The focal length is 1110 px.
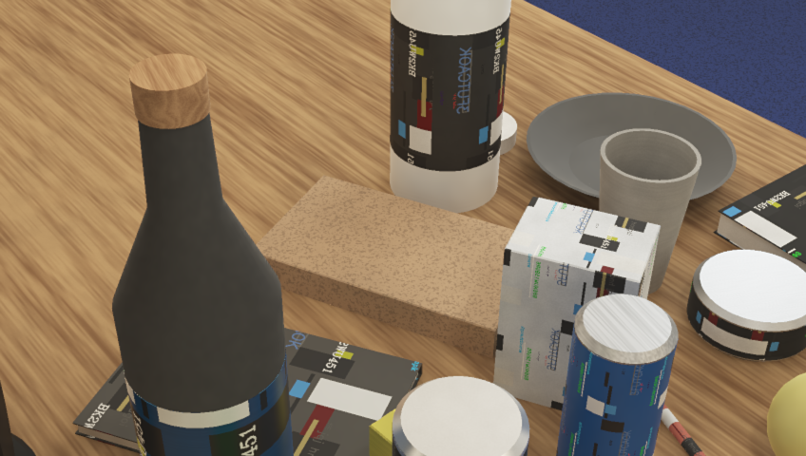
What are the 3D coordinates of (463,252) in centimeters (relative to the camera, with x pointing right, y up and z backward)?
(4.3, -1.7, -79.3)

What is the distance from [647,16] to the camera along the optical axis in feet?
10.432

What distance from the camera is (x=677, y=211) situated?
0.749m

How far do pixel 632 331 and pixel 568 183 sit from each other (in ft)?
1.032

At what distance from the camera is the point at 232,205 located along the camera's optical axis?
880 millimetres

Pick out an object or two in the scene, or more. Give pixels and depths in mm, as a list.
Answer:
- bottle (196,290): 468 mm
- cup (649,195): 732 mm

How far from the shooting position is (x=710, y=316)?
739 mm

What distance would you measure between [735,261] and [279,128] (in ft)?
1.341

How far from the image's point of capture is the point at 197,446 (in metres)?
0.509

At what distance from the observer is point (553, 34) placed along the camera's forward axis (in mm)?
1123

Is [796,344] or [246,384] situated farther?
[796,344]

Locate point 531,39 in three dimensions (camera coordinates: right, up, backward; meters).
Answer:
(0.129, 0.189, -1.114)

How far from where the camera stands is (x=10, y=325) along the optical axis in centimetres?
76.4

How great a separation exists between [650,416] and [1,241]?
0.512 metres

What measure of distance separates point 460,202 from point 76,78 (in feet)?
1.341

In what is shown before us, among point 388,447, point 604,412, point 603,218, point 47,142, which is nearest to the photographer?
point 604,412

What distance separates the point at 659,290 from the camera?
80.1 centimetres

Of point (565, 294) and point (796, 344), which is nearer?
point (565, 294)
